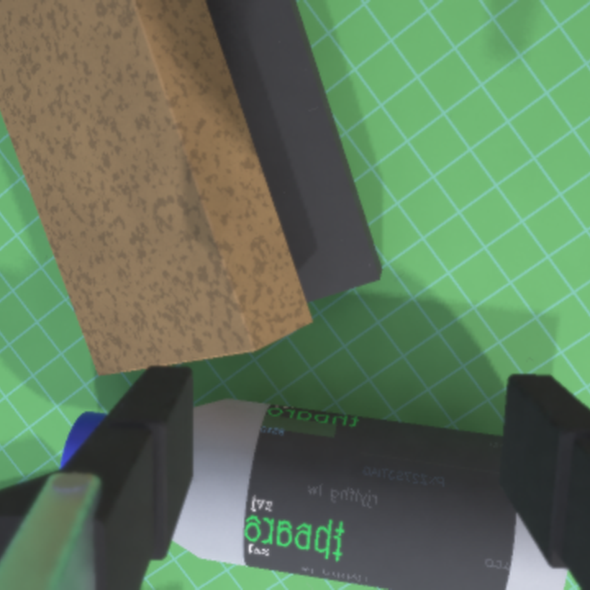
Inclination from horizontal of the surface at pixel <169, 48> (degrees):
56°
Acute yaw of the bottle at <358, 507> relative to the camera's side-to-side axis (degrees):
5°
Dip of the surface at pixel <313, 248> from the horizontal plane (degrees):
0°
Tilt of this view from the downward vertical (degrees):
12°
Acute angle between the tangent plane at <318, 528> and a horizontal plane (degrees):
1°
